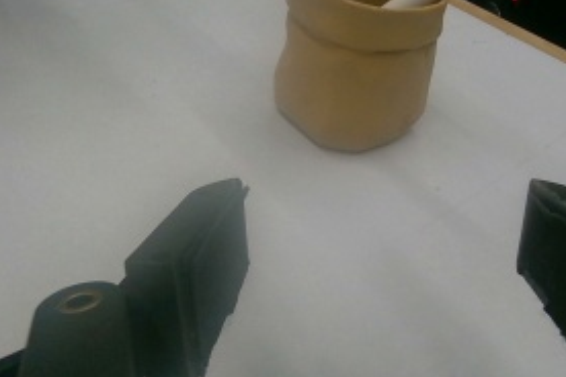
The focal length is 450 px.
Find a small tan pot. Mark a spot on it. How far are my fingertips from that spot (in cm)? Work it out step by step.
Where the fingertips would meet: at (383, 222), depth ~ 11.2 cm
Small tan pot: at (359, 54), depth ~ 19.8 cm
Ahead = object depth - fingertip depth = 19.8 - 11.2 = 8.6 cm
Right of the fingertips ~ -0.4 cm
Down from the fingertips ~ -7.0 cm
Straight-line distance = sqrt(ahead**2 + right**2 + down**2) = sqrt(8.6**2 + (-0.4)**2 + (-7.0)**2) = 11.1 cm
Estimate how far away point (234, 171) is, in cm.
20.9
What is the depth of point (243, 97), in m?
0.256
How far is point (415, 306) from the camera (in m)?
0.173
